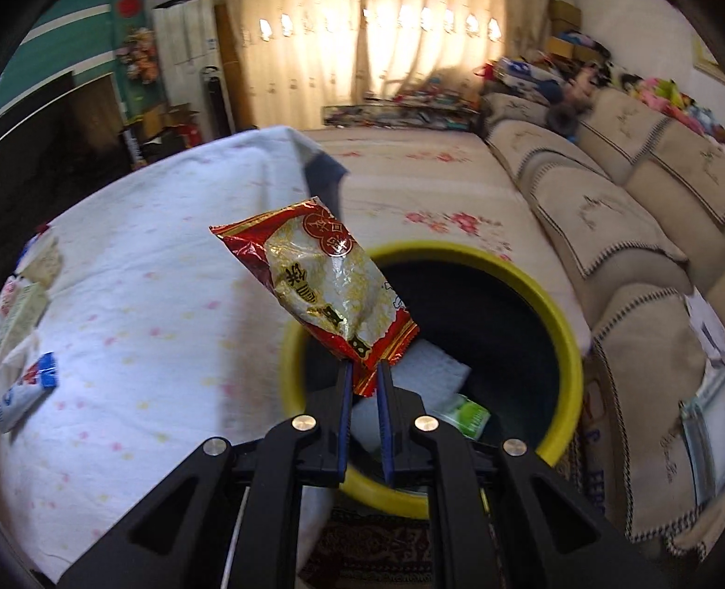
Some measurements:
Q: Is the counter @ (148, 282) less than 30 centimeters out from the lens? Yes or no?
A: Yes
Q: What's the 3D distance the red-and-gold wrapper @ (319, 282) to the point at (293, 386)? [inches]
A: About 3.5 inches
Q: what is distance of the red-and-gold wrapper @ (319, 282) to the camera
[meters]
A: About 0.128 meters
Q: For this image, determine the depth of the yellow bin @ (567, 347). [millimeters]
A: About 184 millimeters
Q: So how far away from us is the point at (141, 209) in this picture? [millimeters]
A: About 283 millimeters
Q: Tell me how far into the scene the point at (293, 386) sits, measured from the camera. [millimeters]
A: About 181 millimeters
